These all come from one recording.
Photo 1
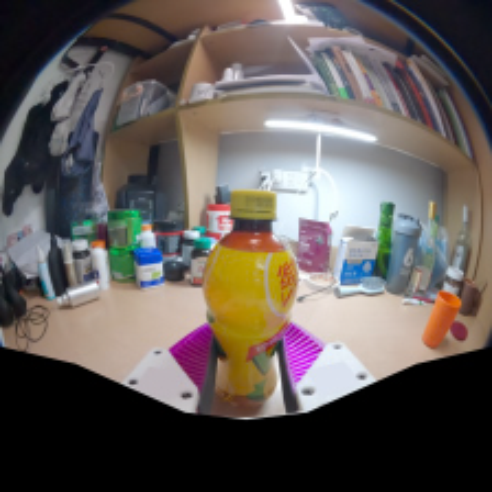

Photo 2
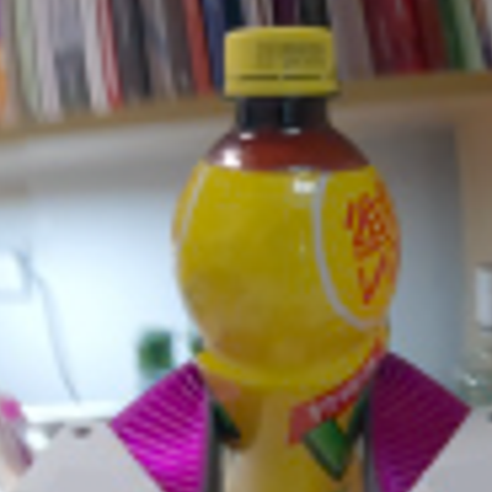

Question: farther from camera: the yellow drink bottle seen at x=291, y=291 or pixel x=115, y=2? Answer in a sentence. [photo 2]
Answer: Between the yellow drink bottle seen at x=291, y=291 and pixel x=115, y=2, the more distant from the lens is pixel x=115, y=2.

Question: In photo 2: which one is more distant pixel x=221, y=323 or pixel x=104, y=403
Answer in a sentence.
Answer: Between pixel x=221, y=323 and pixel x=104, y=403, the more distant from the lens is pixel x=104, y=403.

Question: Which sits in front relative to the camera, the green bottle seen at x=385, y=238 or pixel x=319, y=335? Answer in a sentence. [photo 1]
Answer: Comparing how far the green bottle seen at x=385, y=238 and pixel x=319, y=335 are from the camera, the nearer is pixel x=319, y=335.

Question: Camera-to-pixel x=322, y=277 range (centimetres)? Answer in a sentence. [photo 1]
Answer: Relative to the camera, pixel x=322, y=277 sits at a depth of 52.8 cm.

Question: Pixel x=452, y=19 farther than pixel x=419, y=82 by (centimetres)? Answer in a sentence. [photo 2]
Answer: From the viewpoint, pixel x=452, y=19 is farther than pixel x=419, y=82 by approximately 4.3 cm.

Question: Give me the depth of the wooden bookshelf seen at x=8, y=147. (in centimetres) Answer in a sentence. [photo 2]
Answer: The wooden bookshelf seen at x=8, y=147 sits 32.2 cm from the camera.

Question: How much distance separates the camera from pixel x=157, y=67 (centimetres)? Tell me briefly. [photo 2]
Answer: The range from the camera to pixel x=157, y=67 is 35.1 cm.

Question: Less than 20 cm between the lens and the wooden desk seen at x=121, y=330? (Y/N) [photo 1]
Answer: N

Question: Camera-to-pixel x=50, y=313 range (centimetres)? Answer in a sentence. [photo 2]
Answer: From where the picture was taken, pixel x=50, y=313 is about 72.5 cm away.

